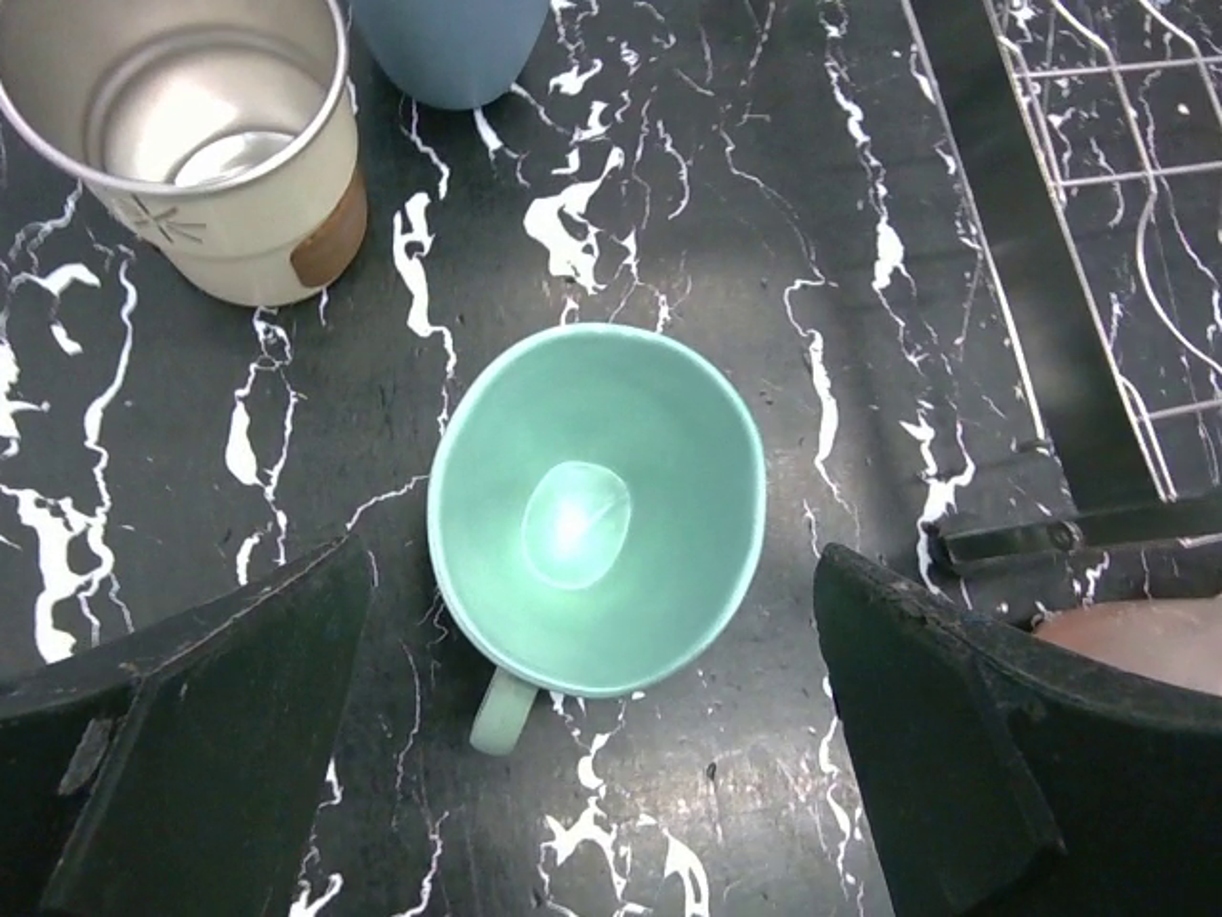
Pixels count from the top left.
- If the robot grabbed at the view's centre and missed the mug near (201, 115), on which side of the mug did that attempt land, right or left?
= right
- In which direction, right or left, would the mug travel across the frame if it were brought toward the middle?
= right
